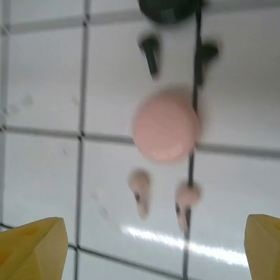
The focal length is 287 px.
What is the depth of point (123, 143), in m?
0.233
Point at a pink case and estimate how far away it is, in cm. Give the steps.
Location: (165, 124)
Endpoints: (152, 96), (179, 160)
Size in pixels = √((179 - 152)² + (160 - 96)²) = 69 px
Actual size ≈ 5.1 cm
Depth = focal length × actual size / size in pixels = 287 × 5.1 / 69 = 21.2 cm
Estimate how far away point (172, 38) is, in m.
0.214
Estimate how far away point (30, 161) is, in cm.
27.5
